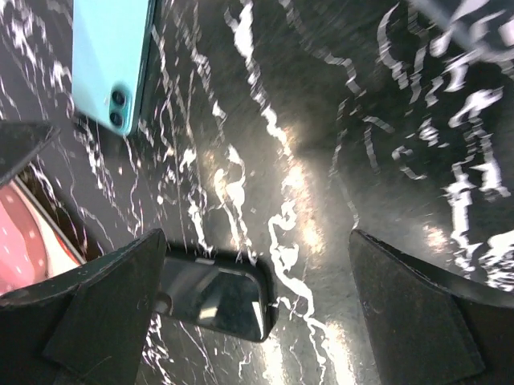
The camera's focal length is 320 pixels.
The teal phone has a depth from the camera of 9.0 inches.
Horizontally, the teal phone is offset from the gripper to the left.
